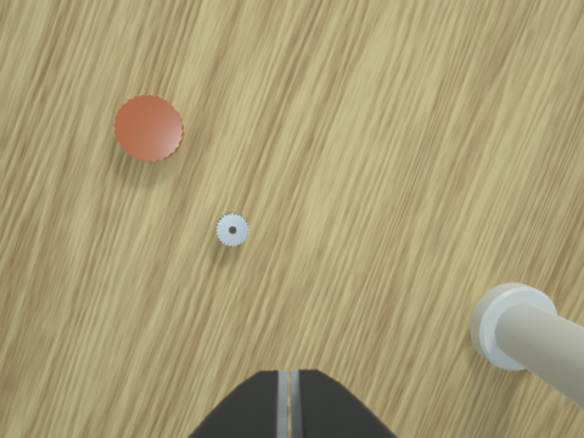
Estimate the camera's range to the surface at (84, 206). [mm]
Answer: 380 mm
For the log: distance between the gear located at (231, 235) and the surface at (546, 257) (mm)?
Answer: 335 mm
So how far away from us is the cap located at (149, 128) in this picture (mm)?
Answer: 363 mm
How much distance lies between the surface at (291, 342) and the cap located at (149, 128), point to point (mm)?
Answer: 241 mm
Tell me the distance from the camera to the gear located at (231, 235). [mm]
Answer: 387 mm
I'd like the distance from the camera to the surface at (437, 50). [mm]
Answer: 415 mm
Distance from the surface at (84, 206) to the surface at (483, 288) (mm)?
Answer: 400 mm
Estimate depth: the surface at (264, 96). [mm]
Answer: 394 mm
